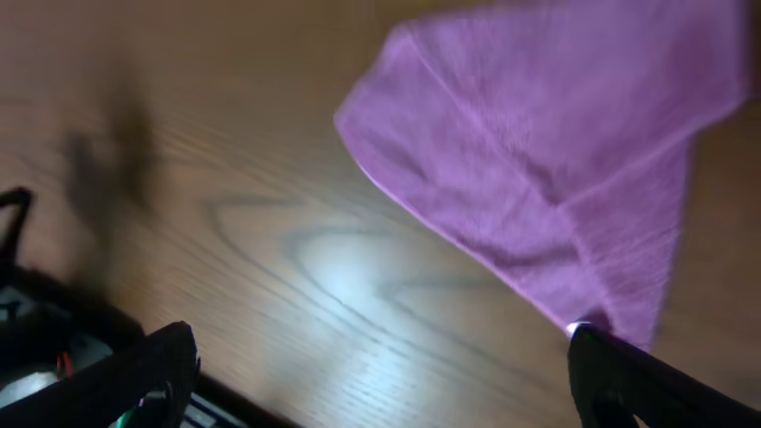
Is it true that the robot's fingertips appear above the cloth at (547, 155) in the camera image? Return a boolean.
False.
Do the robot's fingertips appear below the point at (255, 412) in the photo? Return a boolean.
False.
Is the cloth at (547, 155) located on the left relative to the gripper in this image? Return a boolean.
False
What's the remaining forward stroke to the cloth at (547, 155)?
Roughly 19.1 centimeters.
